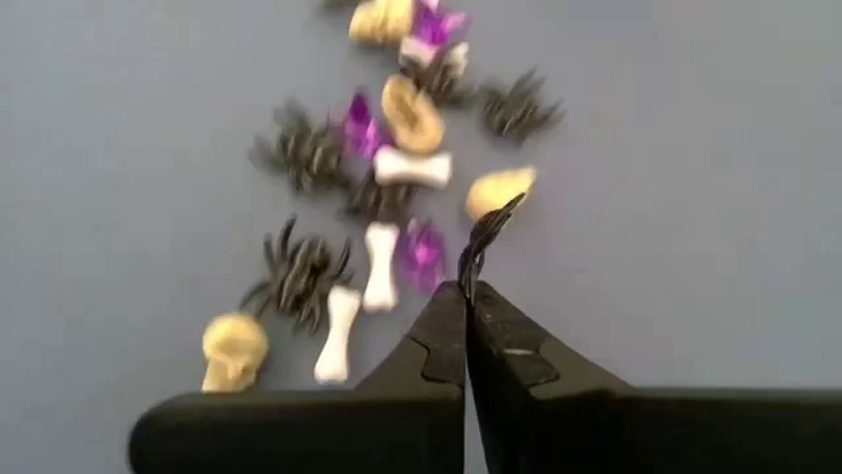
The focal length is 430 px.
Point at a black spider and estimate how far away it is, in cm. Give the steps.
Pixel: (305, 156)
Edges: (279, 134), (348, 183)
Span in pixels = √((348 - 279)² + (183 - 134)²) = 85 px
Real span ≈ 2.9 cm
Depth = focal length × real span / span in pixels = 430 × 2.9 / 85 = 14.7 cm
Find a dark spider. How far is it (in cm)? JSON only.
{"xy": [299, 282], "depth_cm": 12.2}
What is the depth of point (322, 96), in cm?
14.9
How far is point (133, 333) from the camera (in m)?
0.12
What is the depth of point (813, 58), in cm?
18.2
